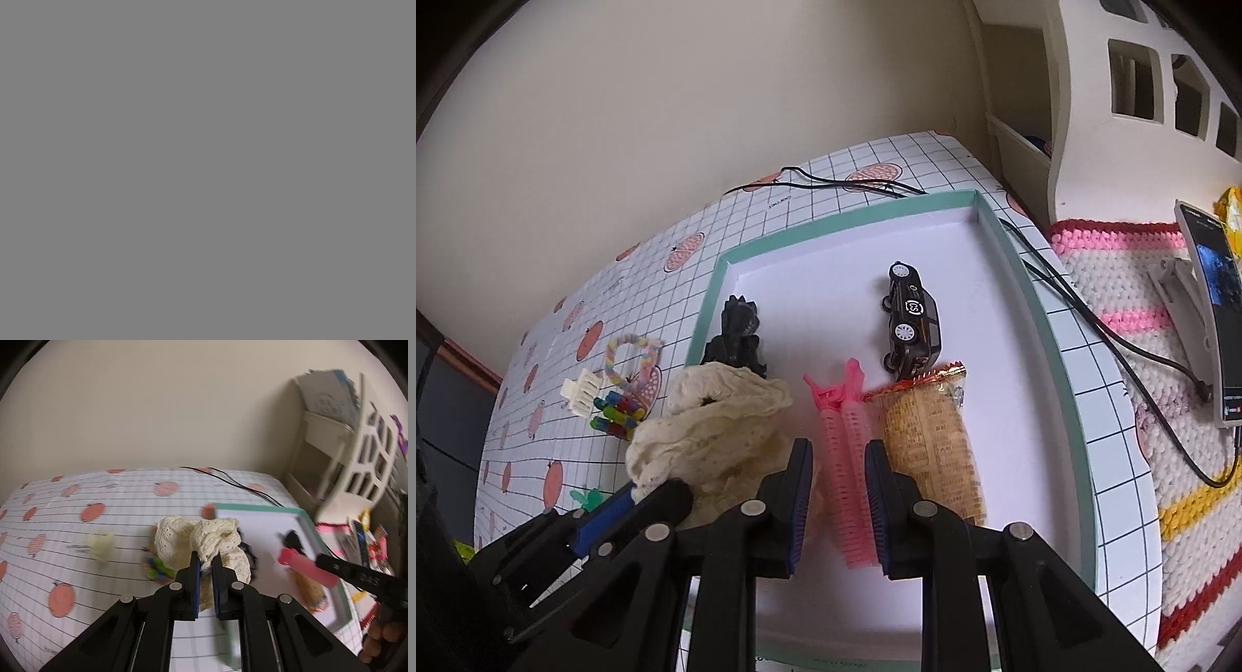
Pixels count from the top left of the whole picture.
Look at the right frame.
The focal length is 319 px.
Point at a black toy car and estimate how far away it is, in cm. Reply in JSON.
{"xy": [912, 321], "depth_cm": 16.0}
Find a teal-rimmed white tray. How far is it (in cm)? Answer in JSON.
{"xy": [850, 218], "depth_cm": 23.2}
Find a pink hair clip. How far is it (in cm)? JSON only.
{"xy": [850, 465], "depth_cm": 14.3}
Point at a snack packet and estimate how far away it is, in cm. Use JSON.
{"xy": [932, 455], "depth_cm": 13.0}
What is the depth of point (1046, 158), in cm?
22.5
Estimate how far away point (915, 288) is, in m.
0.172
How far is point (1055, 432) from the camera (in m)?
0.131
